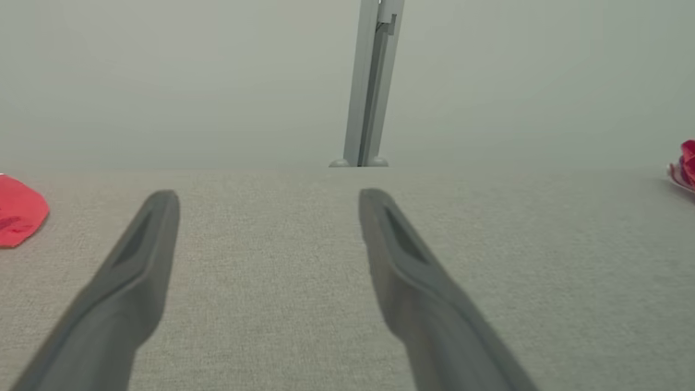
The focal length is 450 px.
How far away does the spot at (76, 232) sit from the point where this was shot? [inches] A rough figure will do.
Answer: 13 in.
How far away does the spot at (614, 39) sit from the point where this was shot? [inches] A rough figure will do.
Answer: 34 in.
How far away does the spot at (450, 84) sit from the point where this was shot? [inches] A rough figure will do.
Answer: 33 in.
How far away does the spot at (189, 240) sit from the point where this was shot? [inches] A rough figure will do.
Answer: 13 in.
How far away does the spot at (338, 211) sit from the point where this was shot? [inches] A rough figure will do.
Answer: 16 in.
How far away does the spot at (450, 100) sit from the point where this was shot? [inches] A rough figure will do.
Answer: 34 in.
